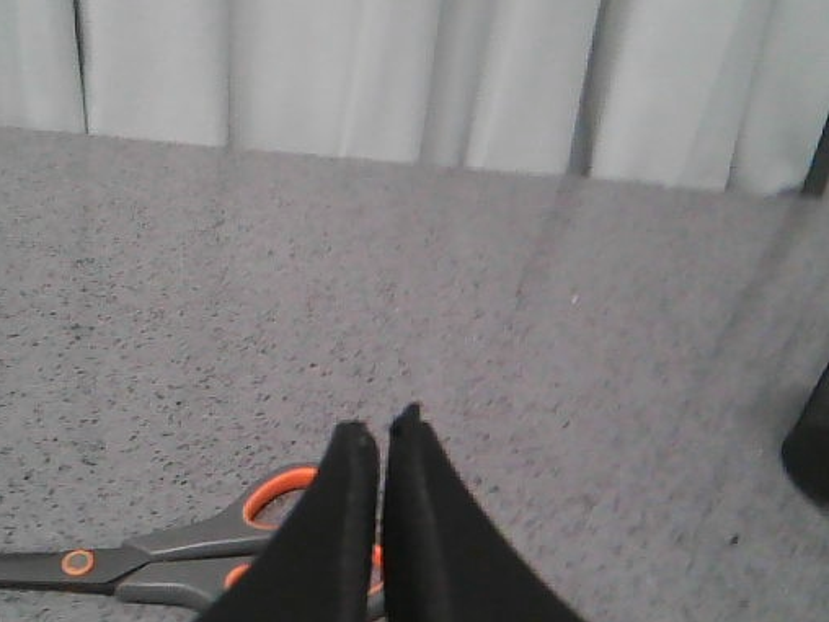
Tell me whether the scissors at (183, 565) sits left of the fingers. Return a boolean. true
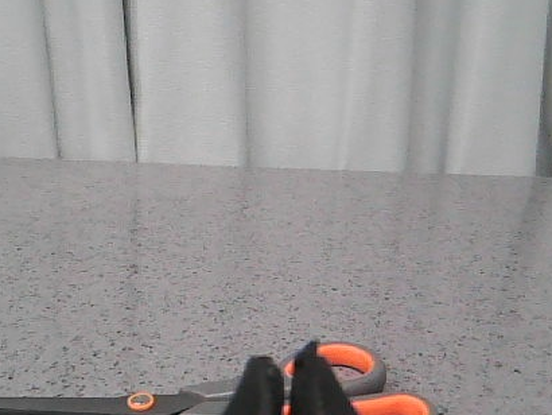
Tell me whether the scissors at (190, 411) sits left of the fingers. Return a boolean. true
